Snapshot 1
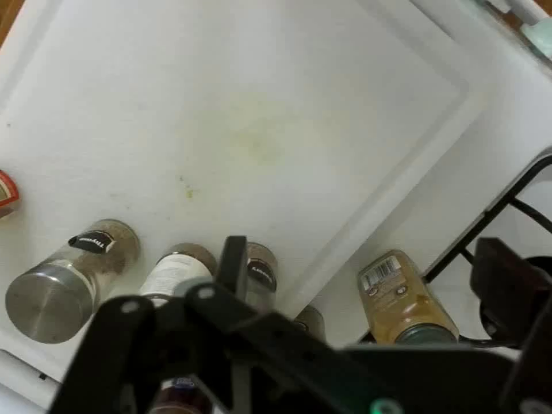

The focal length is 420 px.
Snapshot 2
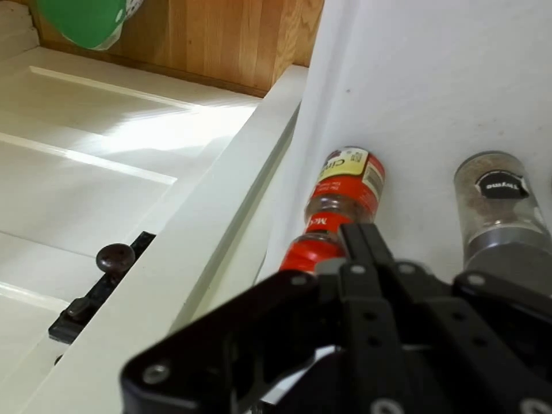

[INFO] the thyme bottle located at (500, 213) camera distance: 22cm
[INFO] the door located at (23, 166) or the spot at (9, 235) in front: the spot at (9, 235)
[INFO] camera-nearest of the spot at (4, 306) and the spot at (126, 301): the spot at (126, 301)
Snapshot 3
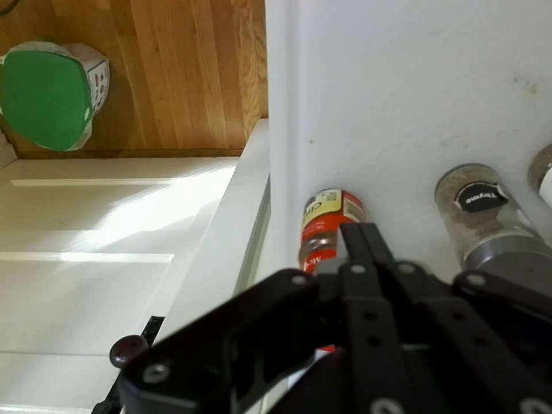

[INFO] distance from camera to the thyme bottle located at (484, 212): 23cm
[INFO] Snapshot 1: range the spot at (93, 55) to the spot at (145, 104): 5cm
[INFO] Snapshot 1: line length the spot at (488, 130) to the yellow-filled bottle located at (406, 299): 15cm
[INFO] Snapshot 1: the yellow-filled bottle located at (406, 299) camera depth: 29cm
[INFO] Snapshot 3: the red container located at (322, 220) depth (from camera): 26cm
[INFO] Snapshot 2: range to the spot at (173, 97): 126cm
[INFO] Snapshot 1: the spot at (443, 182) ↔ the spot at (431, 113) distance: 8cm
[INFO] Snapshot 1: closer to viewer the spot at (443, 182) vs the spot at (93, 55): the spot at (93, 55)
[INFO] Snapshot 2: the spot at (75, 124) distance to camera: 107cm
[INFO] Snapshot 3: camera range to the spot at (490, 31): 23cm
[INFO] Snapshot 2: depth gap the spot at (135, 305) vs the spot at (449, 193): 20cm
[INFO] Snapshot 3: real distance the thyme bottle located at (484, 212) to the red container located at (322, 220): 9cm
